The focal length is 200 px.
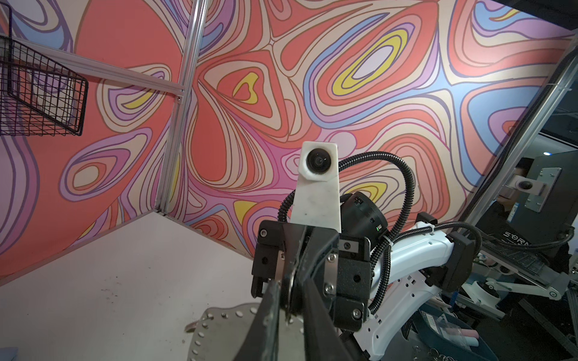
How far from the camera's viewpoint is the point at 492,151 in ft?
1.932

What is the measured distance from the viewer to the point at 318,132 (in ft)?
2.173

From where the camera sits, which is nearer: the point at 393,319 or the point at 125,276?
the point at 393,319

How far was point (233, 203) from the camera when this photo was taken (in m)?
0.789

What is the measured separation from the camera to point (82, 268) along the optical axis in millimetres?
509

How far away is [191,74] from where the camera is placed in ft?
2.312

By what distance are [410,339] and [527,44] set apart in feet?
2.881

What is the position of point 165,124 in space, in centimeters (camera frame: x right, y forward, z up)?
(-44.6, 72.1, 17.6)

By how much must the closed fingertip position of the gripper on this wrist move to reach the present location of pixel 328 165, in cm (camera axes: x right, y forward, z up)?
(3.6, 9.4, 6.1)

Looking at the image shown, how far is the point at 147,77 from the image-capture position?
1.866ft

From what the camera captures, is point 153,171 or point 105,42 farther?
point 153,171

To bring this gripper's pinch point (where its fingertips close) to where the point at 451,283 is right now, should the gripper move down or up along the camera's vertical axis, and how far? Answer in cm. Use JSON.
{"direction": "down", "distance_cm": 13.7}

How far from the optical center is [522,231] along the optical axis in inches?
22.38

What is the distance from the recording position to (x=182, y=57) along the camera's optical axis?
680 mm

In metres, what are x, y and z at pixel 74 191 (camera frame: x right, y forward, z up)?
(-0.562, 0.524, -0.034)

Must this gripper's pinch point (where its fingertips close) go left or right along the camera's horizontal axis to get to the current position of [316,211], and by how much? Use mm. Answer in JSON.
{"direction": "right", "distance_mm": 23}

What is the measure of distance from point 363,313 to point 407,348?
2.355 feet

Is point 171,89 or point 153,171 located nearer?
point 171,89

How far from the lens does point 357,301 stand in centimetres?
16.0

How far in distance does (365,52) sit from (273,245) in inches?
24.05

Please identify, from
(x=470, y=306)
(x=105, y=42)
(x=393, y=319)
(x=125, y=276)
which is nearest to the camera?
(x=393, y=319)

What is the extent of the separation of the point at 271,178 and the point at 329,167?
0.554 meters

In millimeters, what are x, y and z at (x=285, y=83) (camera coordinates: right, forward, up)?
(-15, 651, 283)

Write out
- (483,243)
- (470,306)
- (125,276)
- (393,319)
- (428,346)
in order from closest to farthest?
1. (393,319)
2. (125,276)
3. (483,243)
4. (428,346)
5. (470,306)

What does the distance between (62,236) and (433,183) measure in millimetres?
1065

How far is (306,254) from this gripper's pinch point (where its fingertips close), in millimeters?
37

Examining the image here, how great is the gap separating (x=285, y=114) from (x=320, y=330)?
2.145 feet
